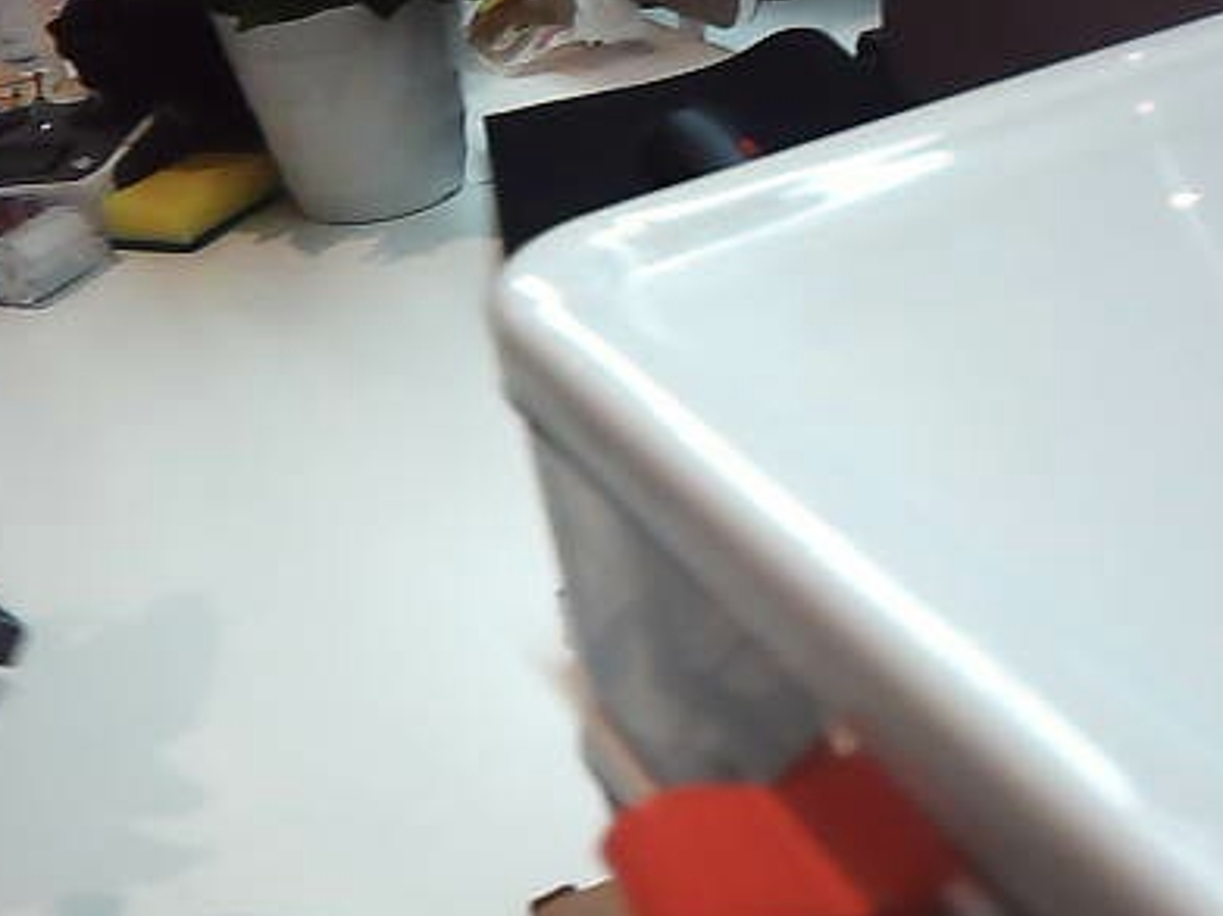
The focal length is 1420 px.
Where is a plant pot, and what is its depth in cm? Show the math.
Pixel: (355, 92)
Edges: (336, 12), (356, 220)
Size in pixels = sqrt((356 - 336)**2 + (220 - 12)**2) = 209 px
Real size ~ 13.3 cm
Distance from the camera = focal length * real size / size in pixels = 1420 * 13.3 / 209 = 90.4 cm
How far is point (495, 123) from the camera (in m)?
1.002
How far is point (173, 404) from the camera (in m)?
0.743
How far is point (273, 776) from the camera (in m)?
0.480
